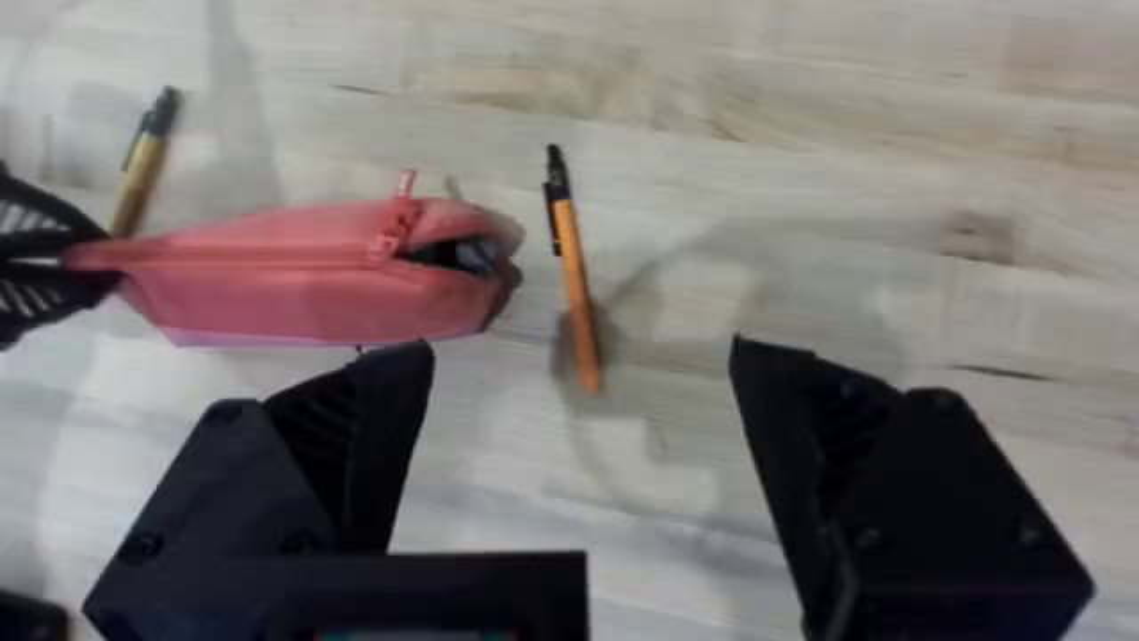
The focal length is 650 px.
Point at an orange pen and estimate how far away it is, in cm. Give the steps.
Pixel: (570, 267)
Opposite edges: (548, 145), (593, 390)
Apparent span = √((593 − 548)² + (390 − 145)²) = 249 px
Actual span ≈ 14.6 cm
Distance from the camera = focal length × actual span / apparent span = 650 × 14.6 / 249 = 38.1 cm
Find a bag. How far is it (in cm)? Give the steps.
Pixel: (305, 276)
Opposite edges: (120, 290), (519, 244)
Apparent span = √((519 − 120)² + (290 − 244)²) = 402 px
Actual span ≈ 21.3 cm
Distance from the camera = focal length × actual span / apparent span = 650 × 21.3 / 402 = 34.4 cm
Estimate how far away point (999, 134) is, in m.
0.352
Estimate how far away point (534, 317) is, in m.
0.393
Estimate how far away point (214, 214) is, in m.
0.418
